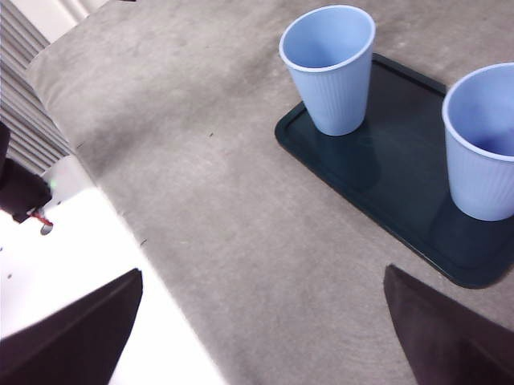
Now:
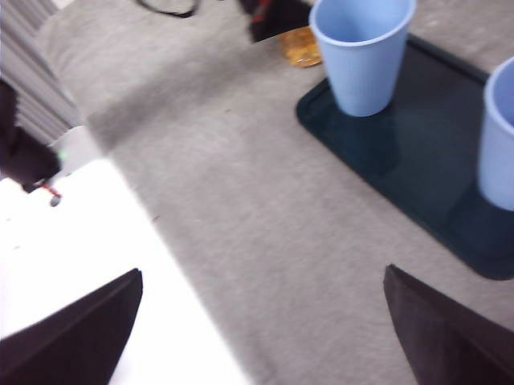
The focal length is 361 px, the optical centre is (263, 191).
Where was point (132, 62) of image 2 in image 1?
[119, 92]
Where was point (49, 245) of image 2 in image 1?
[39, 275]
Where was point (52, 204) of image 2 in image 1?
[43, 232]
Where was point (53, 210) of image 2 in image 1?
[44, 238]
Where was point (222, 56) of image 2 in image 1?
[204, 83]
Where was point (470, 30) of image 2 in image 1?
[437, 49]
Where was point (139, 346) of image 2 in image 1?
[128, 372]
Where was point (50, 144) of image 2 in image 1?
[41, 174]
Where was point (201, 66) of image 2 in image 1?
[185, 94]
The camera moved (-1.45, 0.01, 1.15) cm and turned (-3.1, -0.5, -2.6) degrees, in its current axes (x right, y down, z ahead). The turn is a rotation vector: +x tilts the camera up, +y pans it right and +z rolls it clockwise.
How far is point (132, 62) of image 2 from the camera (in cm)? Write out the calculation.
Match in image 1: (119, 92)
Lens distortion: small
With the camera's turn undone = (119, 92) rotated by (3.1, 0.5, 2.6) degrees = (125, 65)
Disparity in x = 125 - 132 = -7 px, too small to triangulate
Depth ~ 55.4 cm
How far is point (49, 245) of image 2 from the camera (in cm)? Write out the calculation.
Match in image 1: (39, 275)
Lens distortion: small
With the camera's turn undone = (39, 275) rotated by (3.1, 0.5, 2.6) degrees = (43, 244)
Disparity in x = 43 - 49 = -6 px, too small to triangulate
Depth ~ 42.6 cm
